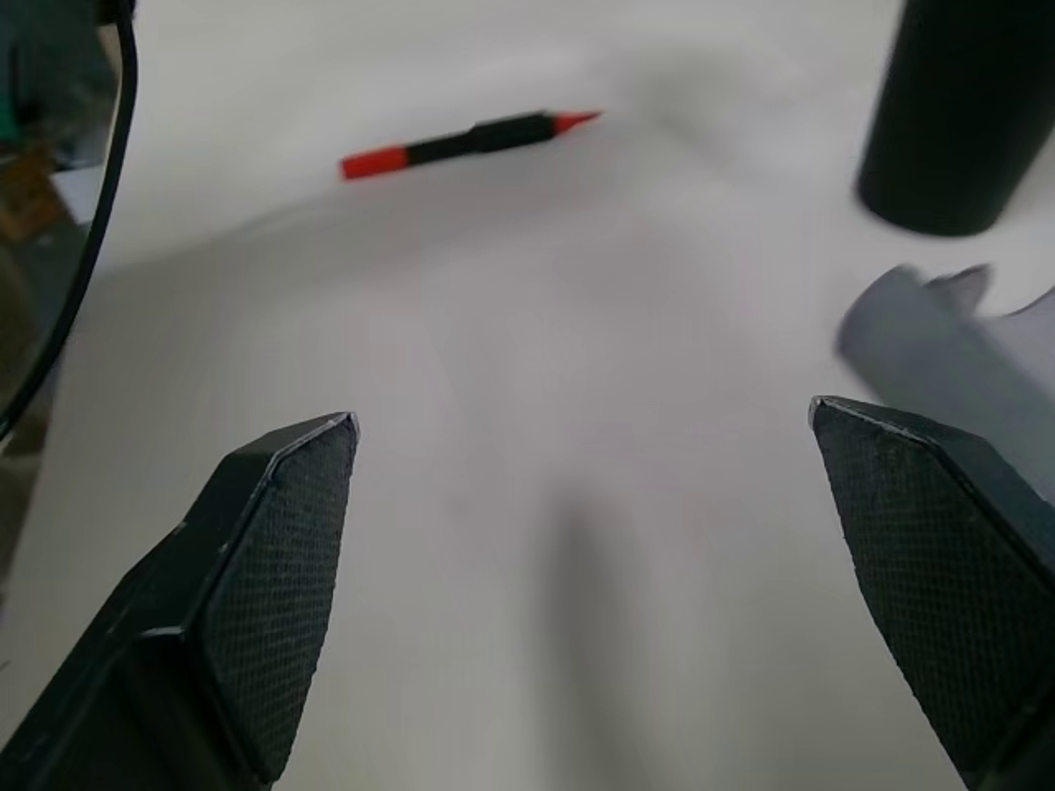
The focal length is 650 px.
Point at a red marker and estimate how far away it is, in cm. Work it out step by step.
Position in the image: (525, 131)
Edge pixels: (341, 167), (601, 115)
Span in the image = sqrt((601 - 341)**2 + (167 - 115)**2) = 265 px
Actual span ~ 13.8 cm
Depth = focal length * actual span / span in the image = 650 * 13.8 / 265 = 33.8 cm
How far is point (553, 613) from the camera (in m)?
0.161
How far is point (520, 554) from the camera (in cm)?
17.2
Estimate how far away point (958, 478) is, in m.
0.069
